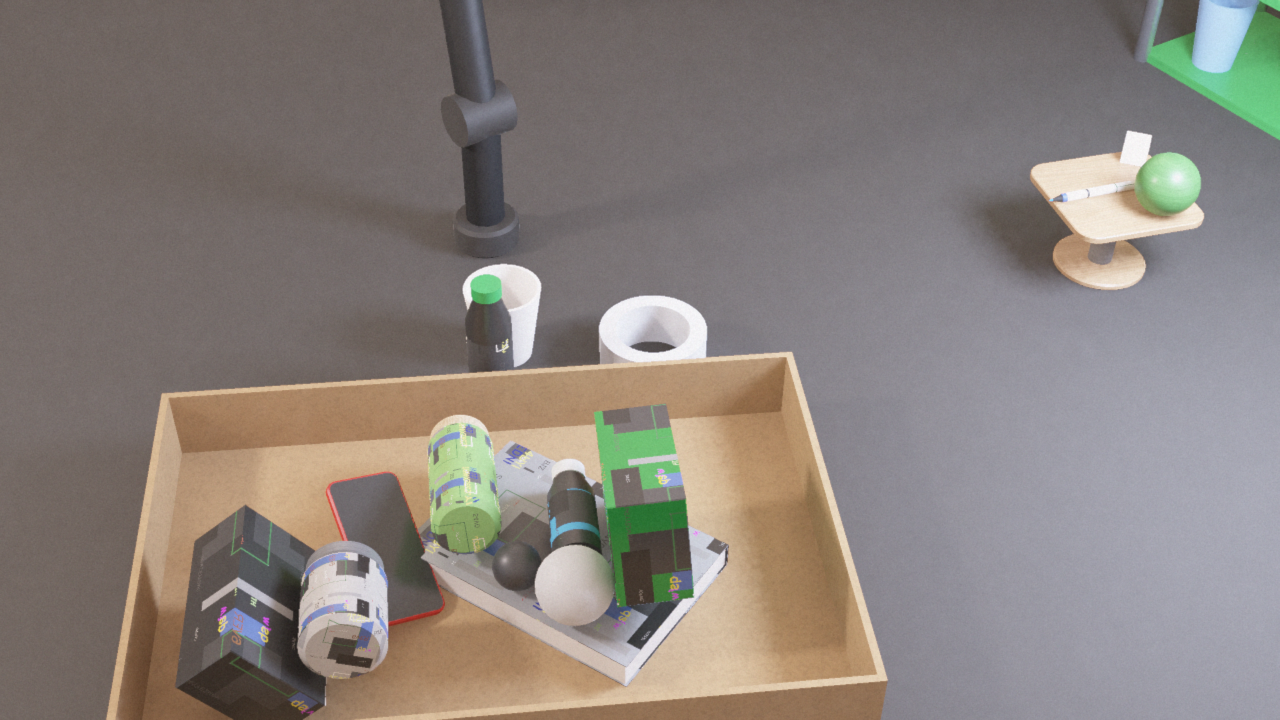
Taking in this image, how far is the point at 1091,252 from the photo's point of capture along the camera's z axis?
1.763 metres

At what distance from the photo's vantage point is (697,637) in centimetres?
136.0

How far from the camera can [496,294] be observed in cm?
149.7

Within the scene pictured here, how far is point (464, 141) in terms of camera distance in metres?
1.672

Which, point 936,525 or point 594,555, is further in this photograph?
point 936,525

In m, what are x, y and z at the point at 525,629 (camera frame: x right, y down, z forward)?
(-0.099, 0.232, 1.361)

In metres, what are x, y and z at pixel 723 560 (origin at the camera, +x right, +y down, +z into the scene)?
(0.075, 0.180, 1.417)

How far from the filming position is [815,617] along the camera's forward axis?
1378 mm

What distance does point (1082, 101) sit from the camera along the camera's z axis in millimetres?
2043

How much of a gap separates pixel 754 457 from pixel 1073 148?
70.2 centimetres

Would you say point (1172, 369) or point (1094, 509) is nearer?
point (1094, 509)

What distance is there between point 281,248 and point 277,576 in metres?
0.583

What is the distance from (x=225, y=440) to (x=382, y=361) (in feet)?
0.627

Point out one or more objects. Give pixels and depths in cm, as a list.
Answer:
- box [644,506]: 125.8 cm
- bottle [572,508]: 137.5 cm

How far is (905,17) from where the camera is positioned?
2.208 meters

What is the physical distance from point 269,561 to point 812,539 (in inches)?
19.14

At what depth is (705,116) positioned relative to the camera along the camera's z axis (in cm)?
200.5

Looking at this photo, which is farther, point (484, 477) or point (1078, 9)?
point (1078, 9)
